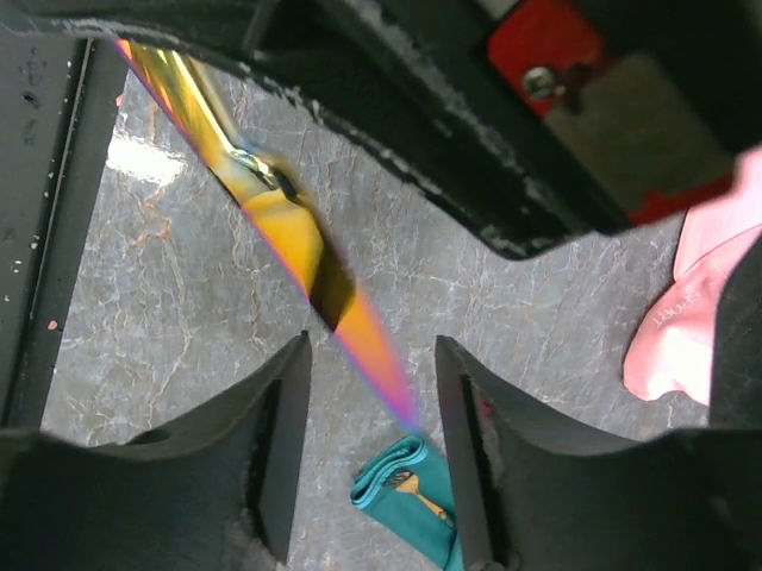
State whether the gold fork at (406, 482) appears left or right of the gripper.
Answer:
right
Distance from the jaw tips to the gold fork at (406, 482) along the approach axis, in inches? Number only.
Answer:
2.3
